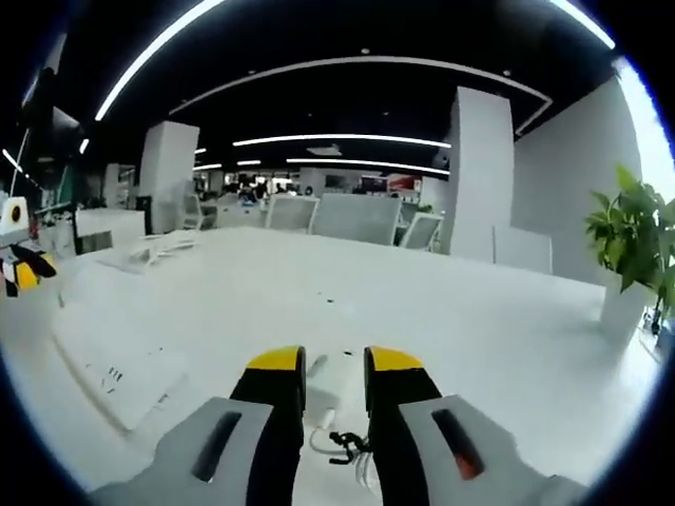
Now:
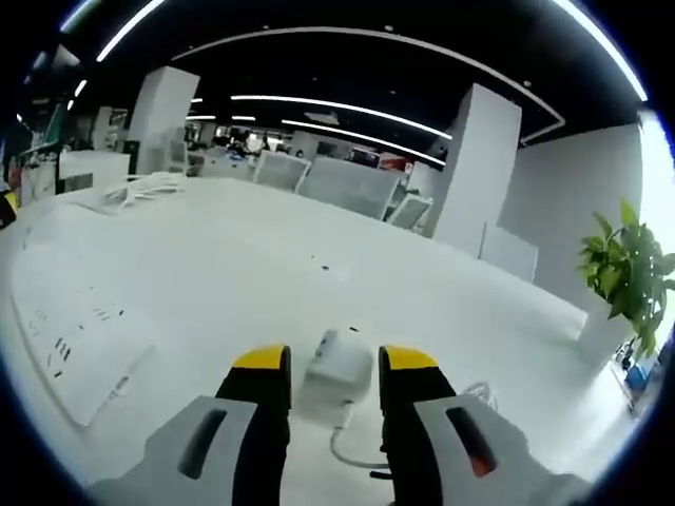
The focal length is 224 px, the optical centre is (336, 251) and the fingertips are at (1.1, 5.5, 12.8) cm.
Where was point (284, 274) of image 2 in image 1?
[294, 311]
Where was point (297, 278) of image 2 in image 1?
[306, 313]
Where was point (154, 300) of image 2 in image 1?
[186, 340]
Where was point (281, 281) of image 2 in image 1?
[291, 318]
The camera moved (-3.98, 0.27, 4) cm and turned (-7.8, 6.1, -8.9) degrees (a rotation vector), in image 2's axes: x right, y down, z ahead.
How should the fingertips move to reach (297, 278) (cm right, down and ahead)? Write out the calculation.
Match in image 1: (306, 313)
Lens distortion: too large to triangulate
Estimated depth: about 26.8 cm
Right of the camera = (x - centre x) * depth / focal length = (297 - 336) * 26.8 / 224 = -4.7 cm
Down from the camera = (y - centre y) * depth / focal length = (278 - 251) * 26.8 / 224 = 3.2 cm
Offset = (right, down, depth) - fingertips = (-4.7, 3.2, 26.8) - (1.1, 5.5, 12.8) = (-5.8, -2.3, 14.0) cm
Between the fingers? no
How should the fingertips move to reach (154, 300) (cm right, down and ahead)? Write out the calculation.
Match in image 1: (186, 340)
Lens distortion: too large to triangulate
Estimated depth: about 14.4 cm
Right of the camera: about -15.8 cm
Down from the camera: about 4.3 cm
Offset = (right, down, depth) - fingertips = (-15.8, 4.3, 14.4) - (1.1, 5.5, 12.8) = (-16.9, -1.2, 1.6) cm
Between the fingers? no
